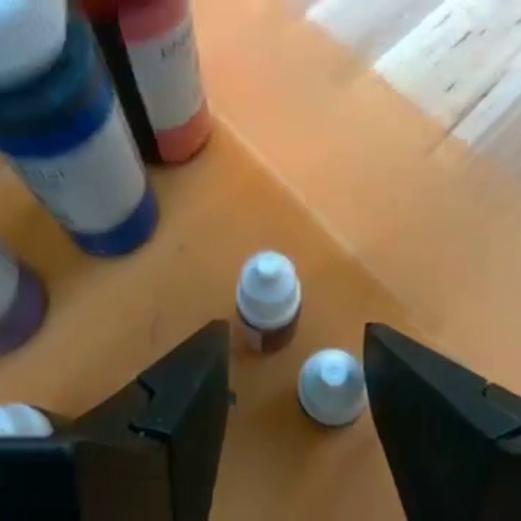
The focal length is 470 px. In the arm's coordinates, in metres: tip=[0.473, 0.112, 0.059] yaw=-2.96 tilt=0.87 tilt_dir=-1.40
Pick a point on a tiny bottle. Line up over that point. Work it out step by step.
Tiny bottle: pixel (269, 284)
Spot straight below the gripper: (295, 383)
Offset right in the picture ≈ -0.008 m
Offset up in the picture ≈ 0.016 m
Picture right, in the arm's axes = (cos(yaw), sin(yaw)) = (cos(-2.96), sin(-2.96)) = (-0.984, -0.181)
Picture up, in the arm's axes = (-sin(yaw), cos(yaw)) = (0.181, -0.984)
Move = offset right × picture right + offset up × picture up = -0.008 × (-0.984, -0.181) + 0.016 × (0.181, -0.984) = (0.011, -0.014) m
Goal = tip + move = (0.473, 0.112) + (0.011, -0.014) = (0.484, 0.098) m
Distance to move = √(0.011² + (-0.014)²) = 0.018 m
Lined up before moving (within 0.02 m)? 0.018 < 0.02, so yes
